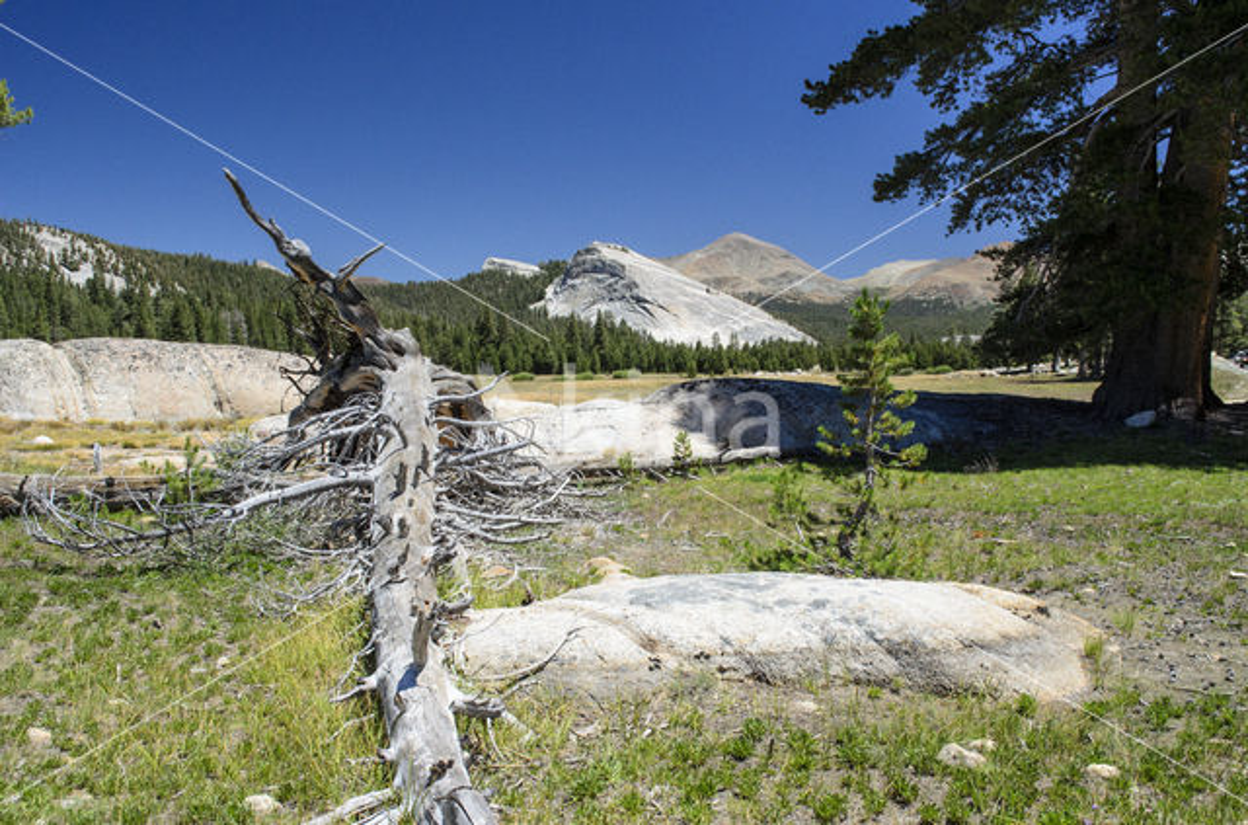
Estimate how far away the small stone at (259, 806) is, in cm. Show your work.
Opposite edges: (244, 807), (280, 803)
Real span ≈ 19.3 cm
Apparent span = √((280 - 244)² + (807 - 803)²) = 36 px
Focal length ≈ 590 px
Distance = focal length · real span / apparent span = 590 · 19.3 / 36 = 316.3 cm
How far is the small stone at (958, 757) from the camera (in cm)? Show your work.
Opposite edges: (938, 752), (987, 762)
Real span ≈ 29.6 cm
Apparent span = √((987 - 938)² + (762 - 752)²) = 50 px
Distance = focal length · real span / apparent span = 590 · 29.6 / 50 = 349.3 cm
